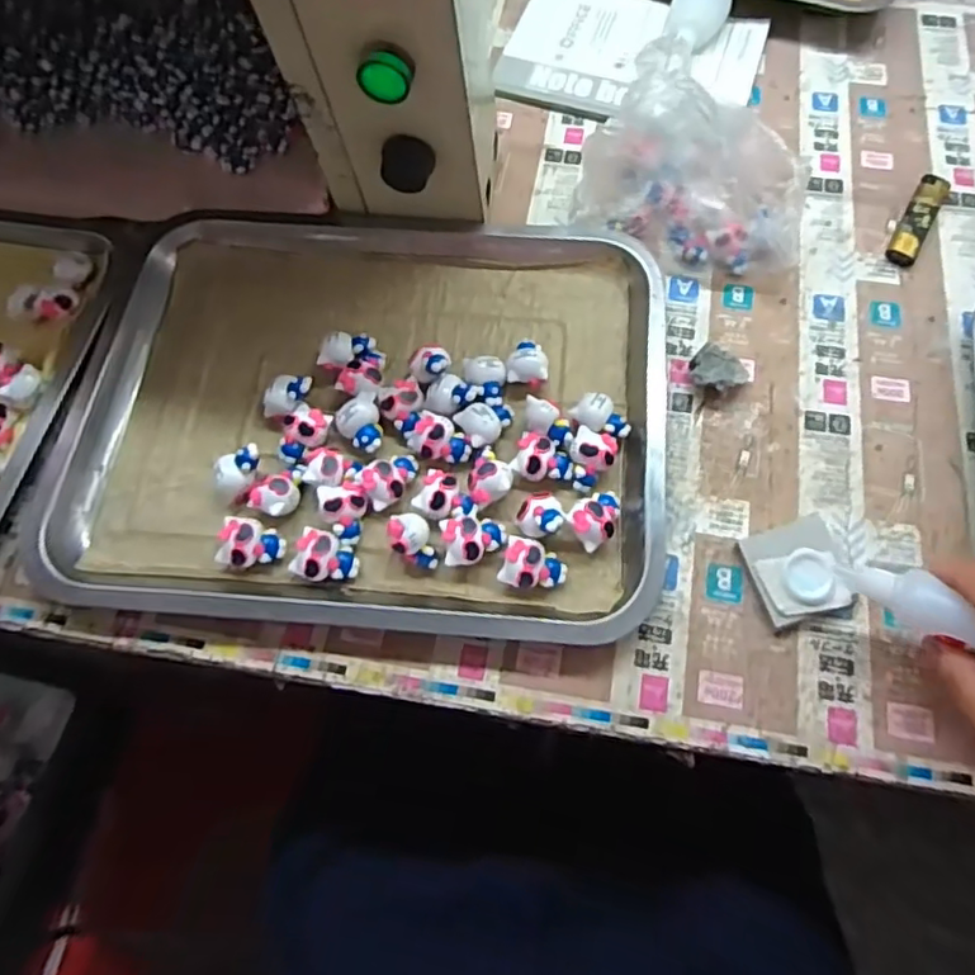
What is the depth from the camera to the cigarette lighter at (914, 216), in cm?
50.1
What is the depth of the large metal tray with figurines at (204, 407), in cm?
42.9
